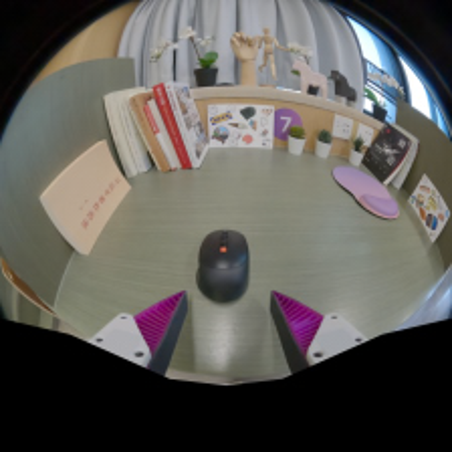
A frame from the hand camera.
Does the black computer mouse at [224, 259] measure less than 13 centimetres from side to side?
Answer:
yep
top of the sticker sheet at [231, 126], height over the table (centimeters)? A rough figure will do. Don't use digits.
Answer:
fourteen centimetres
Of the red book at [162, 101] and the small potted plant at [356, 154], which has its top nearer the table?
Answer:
the small potted plant
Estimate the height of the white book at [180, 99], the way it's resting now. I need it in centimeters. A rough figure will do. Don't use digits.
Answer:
twenty-two centimetres
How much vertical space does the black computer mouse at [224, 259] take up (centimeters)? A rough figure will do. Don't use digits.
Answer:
four centimetres
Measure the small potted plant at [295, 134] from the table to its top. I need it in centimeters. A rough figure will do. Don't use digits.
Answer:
nine centimetres
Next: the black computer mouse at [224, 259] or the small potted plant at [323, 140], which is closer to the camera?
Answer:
the black computer mouse
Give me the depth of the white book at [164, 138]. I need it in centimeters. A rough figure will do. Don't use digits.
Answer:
thirty-eight centimetres
